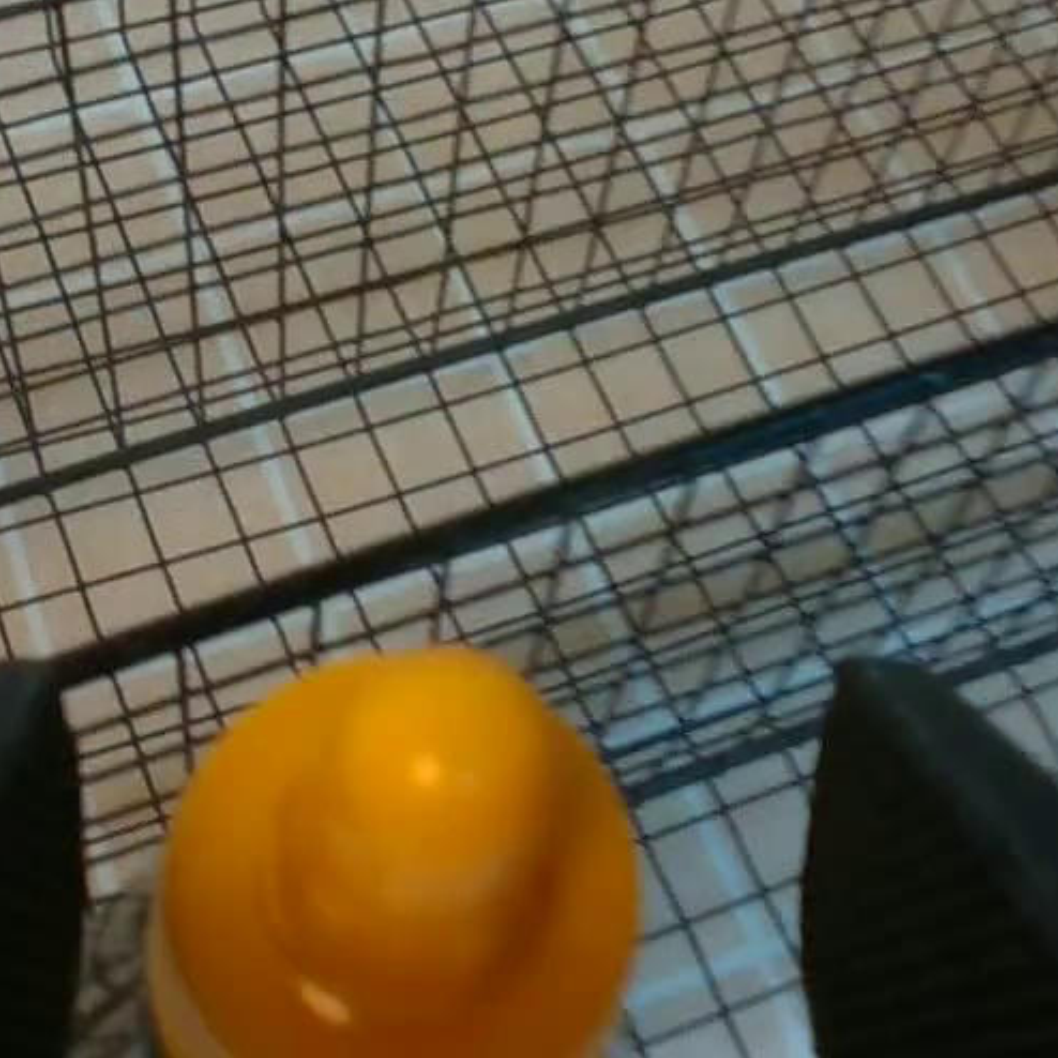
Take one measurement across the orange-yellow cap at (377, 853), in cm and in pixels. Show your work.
Physical size ≈ 2.9 cm
Edge pixels: (163, 853), (635, 853)
Apparent size = 635 - 163 = 472 px
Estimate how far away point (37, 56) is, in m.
0.395
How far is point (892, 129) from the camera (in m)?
0.401
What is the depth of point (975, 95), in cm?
41.0
